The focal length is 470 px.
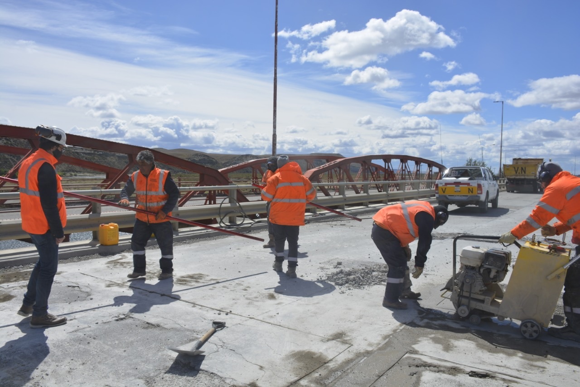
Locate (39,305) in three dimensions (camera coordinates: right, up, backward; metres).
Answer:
(-2.39, -1.06, -4.45)

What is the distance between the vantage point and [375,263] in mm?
7793

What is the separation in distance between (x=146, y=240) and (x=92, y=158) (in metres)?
47.2

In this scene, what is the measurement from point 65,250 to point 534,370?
6.87 meters

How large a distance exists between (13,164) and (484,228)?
3481 cm

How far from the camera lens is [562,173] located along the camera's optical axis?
16.0 feet

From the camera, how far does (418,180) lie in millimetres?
23672

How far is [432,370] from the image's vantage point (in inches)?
149

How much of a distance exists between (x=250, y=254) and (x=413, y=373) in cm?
505

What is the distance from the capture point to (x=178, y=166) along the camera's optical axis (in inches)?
530

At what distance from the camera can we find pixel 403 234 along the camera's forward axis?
5.37 meters

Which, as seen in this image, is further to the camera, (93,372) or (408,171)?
(408,171)

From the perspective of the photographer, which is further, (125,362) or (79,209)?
(79,209)

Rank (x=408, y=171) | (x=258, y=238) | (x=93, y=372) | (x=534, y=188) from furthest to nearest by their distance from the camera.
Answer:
1. (x=534, y=188)
2. (x=408, y=171)
3. (x=258, y=238)
4. (x=93, y=372)

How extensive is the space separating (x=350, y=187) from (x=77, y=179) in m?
27.1

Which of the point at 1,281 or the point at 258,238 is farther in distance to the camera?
the point at 258,238

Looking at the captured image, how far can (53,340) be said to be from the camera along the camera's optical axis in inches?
165

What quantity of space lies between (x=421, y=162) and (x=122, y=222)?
27.7 m

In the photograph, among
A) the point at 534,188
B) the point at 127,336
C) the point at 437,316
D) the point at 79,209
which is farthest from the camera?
the point at 534,188

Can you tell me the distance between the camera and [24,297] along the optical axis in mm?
4832

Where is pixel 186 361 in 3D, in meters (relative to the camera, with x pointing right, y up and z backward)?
(-0.83, -1.35, -3.75)

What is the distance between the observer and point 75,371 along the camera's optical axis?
3.60 m

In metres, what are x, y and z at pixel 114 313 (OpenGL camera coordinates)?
(-1.86, -1.27, -4.94)
